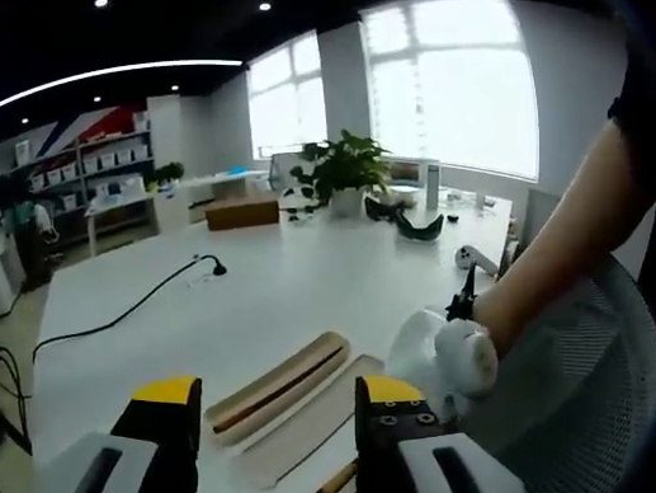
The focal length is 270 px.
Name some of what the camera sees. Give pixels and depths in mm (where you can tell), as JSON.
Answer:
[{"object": "white table", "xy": [272, 292], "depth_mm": 584}, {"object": "black cable", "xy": [132, 310]}, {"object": "potted plant", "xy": [345, 170], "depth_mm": 1123}]

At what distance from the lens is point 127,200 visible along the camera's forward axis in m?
2.46

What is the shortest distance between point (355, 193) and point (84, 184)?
5.55 metres

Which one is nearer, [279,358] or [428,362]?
[428,362]

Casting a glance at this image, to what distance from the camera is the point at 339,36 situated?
9.393ft

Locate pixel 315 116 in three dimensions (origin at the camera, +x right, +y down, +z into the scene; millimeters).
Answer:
(-141, -1976, 3754)

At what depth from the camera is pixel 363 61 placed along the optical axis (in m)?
2.81

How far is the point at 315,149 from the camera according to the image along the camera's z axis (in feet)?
3.76

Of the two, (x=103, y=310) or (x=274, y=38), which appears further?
(x=274, y=38)

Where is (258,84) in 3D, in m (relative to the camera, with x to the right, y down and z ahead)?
(-1.224, -3.126, 4.360)

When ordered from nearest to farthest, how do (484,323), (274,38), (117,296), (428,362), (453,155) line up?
(428,362) → (484,323) → (117,296) → (453,155) → (274,38)

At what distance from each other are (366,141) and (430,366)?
3.641 ft

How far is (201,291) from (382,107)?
3.14 m

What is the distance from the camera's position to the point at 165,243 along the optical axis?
0.92m

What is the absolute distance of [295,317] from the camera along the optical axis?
498 mm

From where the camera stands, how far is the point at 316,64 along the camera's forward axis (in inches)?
133.87

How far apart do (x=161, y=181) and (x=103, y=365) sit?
11.032 ft

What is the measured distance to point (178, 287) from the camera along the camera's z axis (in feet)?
1.96
